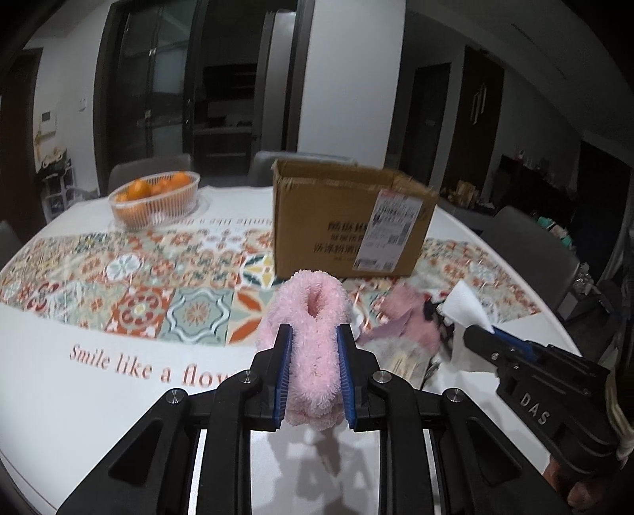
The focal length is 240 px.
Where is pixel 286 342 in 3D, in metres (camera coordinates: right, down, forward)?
(-0.012, 0.030, 0.098)

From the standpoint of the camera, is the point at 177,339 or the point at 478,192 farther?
the point at 478,192

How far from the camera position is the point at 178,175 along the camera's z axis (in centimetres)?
53.5

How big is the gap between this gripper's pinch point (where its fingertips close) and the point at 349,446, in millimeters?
134

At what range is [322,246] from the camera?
1.081 ft

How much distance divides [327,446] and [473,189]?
2688mm

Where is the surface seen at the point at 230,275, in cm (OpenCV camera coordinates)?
(-12.6, 1.0, 35.4)

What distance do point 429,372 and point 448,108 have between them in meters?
2.958

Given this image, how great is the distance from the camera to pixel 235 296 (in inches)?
12.52

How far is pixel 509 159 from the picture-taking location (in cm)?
197.3

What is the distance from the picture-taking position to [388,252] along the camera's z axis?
35.5 centimetres

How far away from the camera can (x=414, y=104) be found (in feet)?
8.898

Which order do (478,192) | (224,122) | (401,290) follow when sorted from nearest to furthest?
(401,290) → (478,192) → (224,122)

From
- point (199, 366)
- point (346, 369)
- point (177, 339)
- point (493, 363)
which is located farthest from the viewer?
point (177, 339)

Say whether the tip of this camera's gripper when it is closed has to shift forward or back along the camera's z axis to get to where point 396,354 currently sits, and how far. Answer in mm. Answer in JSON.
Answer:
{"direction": "forward", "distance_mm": 99}

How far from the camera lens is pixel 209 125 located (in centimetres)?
290.6

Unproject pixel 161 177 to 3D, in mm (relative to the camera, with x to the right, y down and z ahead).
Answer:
(-450, -271, 576)

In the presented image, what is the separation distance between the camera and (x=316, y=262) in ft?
1.131

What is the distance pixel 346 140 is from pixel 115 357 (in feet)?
5.070

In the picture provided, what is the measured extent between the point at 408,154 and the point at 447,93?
119.4 cm

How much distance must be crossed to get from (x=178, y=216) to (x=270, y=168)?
357 millimetres

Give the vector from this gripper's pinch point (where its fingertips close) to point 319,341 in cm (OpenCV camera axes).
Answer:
(0.3, -0.1, -2.1)

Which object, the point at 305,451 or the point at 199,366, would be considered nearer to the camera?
the point at 305,451

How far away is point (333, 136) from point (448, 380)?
1.466 metres

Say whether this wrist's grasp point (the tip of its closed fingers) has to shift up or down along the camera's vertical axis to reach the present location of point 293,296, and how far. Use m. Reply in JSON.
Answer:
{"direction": "up", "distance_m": 0.021}

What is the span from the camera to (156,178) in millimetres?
569

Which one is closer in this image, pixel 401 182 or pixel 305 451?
pixel 305 451
